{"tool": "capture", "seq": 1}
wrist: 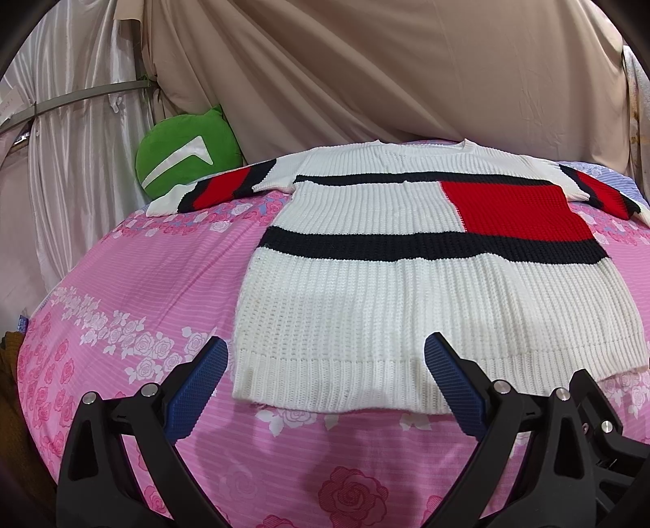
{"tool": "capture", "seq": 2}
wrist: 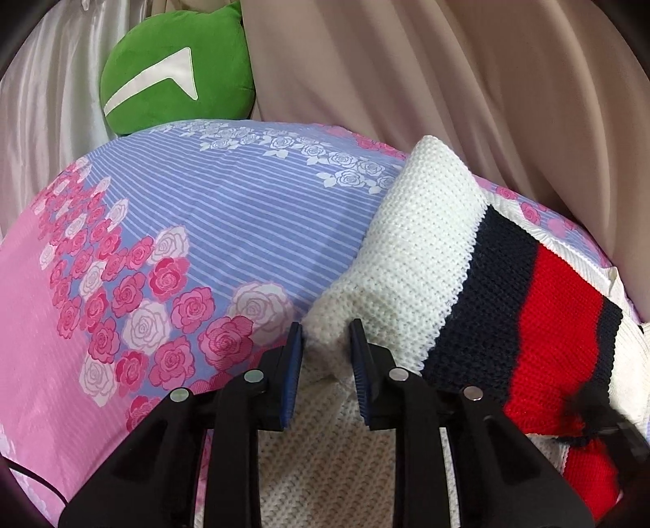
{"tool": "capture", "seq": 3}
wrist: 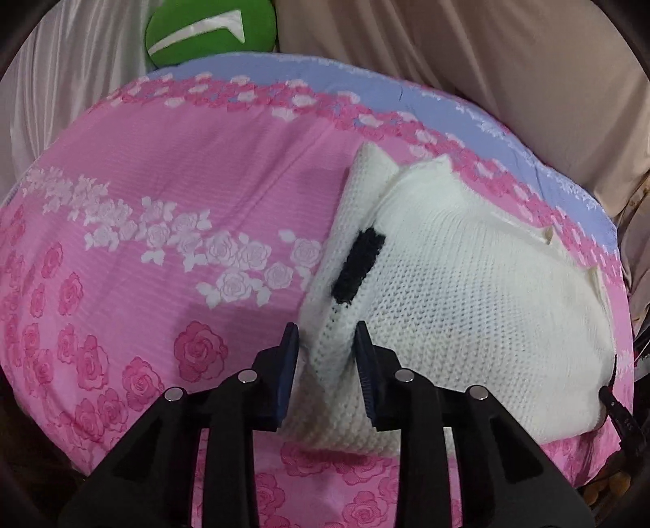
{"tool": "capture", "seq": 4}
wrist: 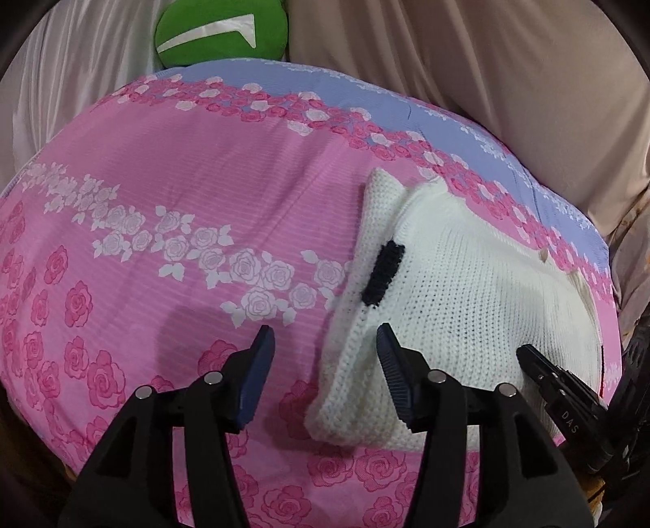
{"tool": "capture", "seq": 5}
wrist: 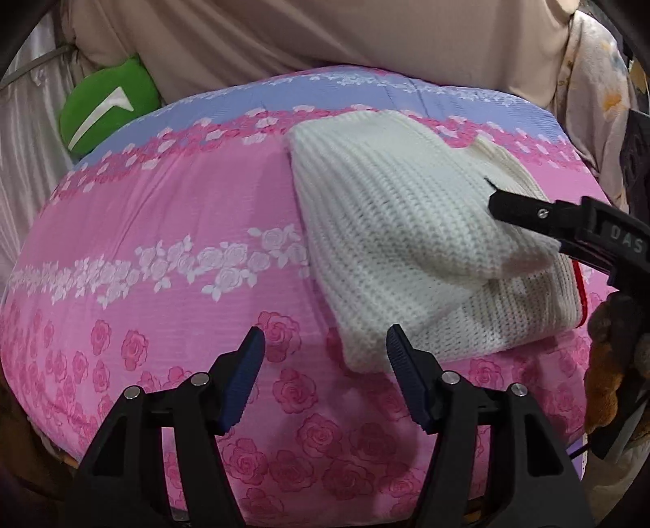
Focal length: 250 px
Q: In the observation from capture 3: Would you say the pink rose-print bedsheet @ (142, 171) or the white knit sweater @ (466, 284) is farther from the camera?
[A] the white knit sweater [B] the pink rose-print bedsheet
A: [B] the pink rose-print bedsheet
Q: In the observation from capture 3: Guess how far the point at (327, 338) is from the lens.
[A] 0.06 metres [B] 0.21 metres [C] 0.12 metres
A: [C] 0.12 metres
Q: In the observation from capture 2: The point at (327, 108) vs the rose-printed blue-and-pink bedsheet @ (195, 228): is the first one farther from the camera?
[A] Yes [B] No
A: [A] Yes
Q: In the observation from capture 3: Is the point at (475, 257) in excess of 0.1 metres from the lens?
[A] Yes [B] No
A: [A] Yes
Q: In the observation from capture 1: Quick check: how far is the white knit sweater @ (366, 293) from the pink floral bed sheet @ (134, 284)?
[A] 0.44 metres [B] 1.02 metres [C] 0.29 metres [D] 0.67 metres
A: [C] 0.29 metres
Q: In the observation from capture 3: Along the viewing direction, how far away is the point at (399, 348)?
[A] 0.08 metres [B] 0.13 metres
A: [B] 0.13 metres
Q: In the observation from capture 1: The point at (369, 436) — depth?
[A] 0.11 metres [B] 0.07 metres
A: [A] 0.11 metres
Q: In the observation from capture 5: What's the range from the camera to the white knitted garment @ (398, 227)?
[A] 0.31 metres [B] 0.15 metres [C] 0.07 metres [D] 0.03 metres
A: [B] 0.15 metres
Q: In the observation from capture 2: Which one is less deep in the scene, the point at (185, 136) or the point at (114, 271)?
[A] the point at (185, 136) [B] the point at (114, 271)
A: [B] the point at (114, 271)
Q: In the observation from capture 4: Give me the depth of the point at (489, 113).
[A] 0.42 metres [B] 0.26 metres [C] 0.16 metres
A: [A] 0.42 metres
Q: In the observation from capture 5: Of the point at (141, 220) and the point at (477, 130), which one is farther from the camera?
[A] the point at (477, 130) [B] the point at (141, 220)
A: [A] the point at (477, 130)
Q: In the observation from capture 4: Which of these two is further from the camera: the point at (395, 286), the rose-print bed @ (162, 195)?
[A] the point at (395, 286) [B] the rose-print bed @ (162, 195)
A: [B] the rose-print bed @ (162, 195)
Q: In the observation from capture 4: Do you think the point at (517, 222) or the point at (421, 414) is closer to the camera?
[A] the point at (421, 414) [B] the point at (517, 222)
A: [A] the point at (421, 414)
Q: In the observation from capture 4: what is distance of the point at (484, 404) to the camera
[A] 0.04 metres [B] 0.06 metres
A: [B] 0.06 metres
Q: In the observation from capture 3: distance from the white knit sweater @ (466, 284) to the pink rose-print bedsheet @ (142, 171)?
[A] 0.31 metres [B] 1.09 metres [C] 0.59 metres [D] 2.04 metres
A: [A] 0.31 metres
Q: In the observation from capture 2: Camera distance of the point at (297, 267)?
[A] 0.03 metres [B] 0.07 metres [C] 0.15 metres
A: [C] 0.15 metres
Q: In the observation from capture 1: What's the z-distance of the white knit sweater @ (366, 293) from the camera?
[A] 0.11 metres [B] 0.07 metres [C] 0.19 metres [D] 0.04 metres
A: [C] 0.19 metres
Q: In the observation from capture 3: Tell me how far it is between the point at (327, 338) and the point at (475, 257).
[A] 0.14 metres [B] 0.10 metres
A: [A] 0.14 metres
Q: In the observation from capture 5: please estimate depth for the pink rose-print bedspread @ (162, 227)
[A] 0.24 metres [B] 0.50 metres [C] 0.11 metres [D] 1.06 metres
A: [A] 0.24 metres
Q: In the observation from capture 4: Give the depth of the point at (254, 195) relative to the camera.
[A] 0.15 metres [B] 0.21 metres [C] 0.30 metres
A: [B] 0.21 metres
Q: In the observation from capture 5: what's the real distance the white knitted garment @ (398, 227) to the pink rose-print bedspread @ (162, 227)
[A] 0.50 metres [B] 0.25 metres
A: [B] 0.25 metres
